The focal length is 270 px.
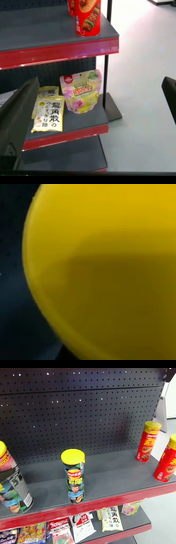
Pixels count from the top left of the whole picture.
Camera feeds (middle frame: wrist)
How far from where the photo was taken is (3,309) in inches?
16.64

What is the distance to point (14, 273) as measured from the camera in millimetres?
466

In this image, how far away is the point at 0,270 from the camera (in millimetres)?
454

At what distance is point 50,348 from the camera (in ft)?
1.184

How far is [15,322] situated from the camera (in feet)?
1.318

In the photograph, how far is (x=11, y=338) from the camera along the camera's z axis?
384mm
